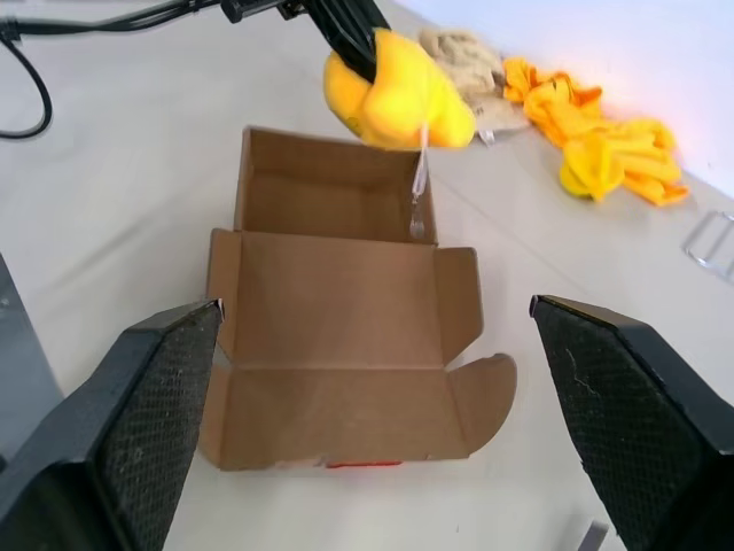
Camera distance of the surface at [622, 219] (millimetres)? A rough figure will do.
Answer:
520 millimeters.
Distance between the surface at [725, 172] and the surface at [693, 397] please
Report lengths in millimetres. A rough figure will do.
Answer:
744 millimeters.
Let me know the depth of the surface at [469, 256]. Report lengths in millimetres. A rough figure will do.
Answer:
298 millimeters.
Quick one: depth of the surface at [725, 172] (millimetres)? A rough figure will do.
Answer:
620 millimeters.
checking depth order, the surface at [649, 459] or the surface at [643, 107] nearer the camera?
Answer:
The surface at [649, 459].
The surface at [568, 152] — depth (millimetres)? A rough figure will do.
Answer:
545 millimeters.
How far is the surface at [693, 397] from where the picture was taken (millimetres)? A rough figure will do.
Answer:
61 millimeters.
